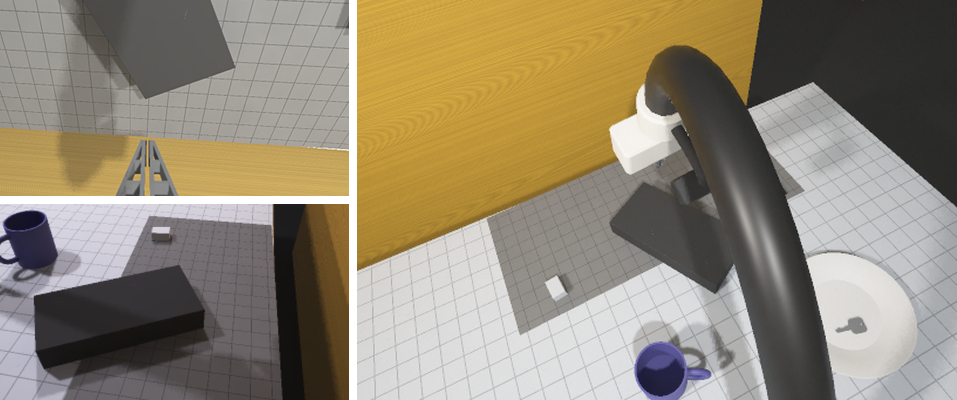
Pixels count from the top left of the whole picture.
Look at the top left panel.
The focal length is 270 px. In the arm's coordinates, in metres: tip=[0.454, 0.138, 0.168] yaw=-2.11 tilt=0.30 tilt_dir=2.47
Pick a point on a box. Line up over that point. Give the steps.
Box: at (148, 7)
Where the gripper would land: (154, 22)
Offset right in the image ≈ -0.006 m
Offset up in the image ≈ 0.015 m
Image right, in the arm's axes = (cos(yaw), sin(yaw)) = (cos(-2.11), sin(-2.11)) = (-0.513, -0.858)
Image up, in the arm's axes = (-sin(yaw), cos(yaw)) = (0.858, -0.513)
Move = offset right × image right + offset up × image up = -0.006 × (-0.513, -0.858) + 0.015 × (0.858, -0.513) = (0.016, -0.003) m
Goal = tip + move = (0.454, 0.138) + (0.016, -0.003) = (0.470, 0.135) m
Distance to move = √(0.016² + (-0.003)²) = 0.016 m
Lined up before moving (within 0.02 m)? 0.016 < 0.02, so yes
